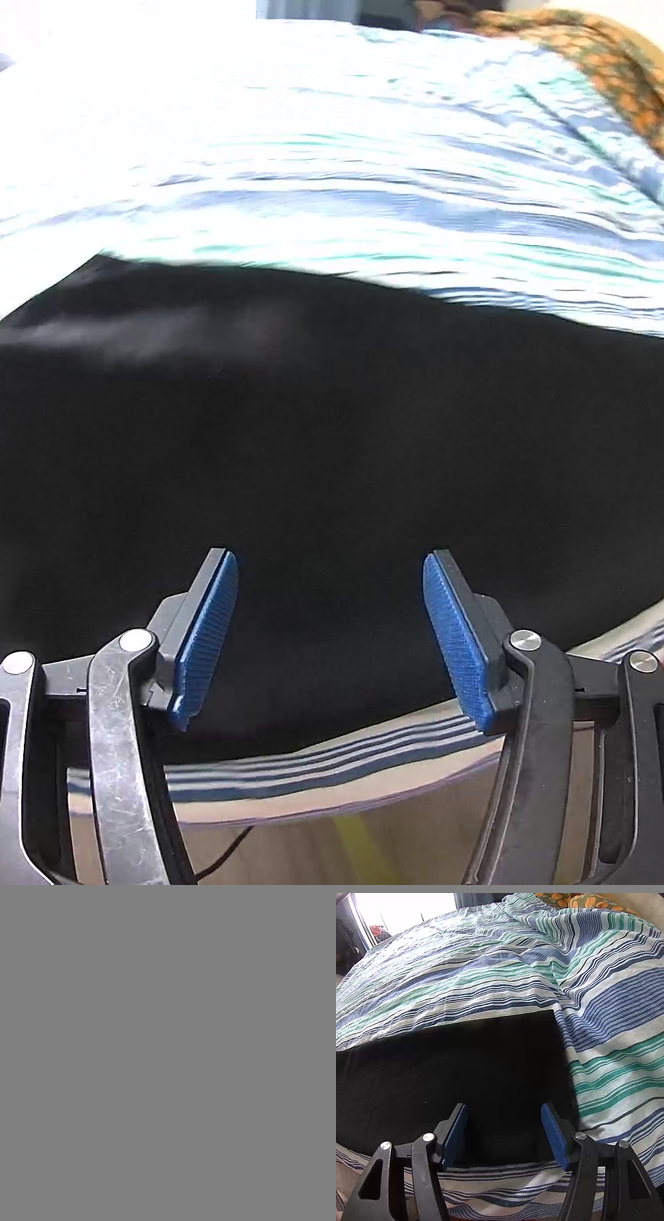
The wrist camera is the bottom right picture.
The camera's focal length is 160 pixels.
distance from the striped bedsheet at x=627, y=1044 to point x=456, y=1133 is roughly 16 centimeters
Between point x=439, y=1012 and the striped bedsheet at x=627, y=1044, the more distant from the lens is point x=439, y=1012.
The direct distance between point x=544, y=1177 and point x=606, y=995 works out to 18 centimeters.
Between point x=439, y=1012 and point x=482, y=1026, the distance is 8 centimeters.
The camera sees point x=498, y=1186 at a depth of 9 centimeters.
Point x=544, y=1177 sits 9 centimeters from the camera.
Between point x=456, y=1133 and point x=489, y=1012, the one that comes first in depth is point x=456, y=1133.
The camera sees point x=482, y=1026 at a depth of 16 centimeters.
